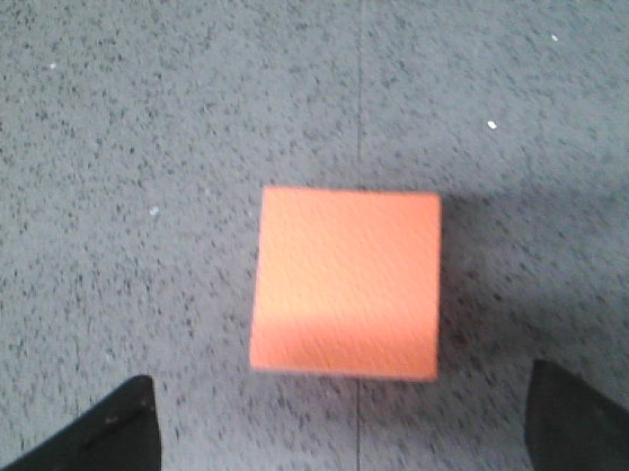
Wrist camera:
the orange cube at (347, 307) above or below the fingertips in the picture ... Above.
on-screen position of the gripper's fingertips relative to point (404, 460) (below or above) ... Above.
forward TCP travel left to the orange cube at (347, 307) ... 6.5 centimetres.
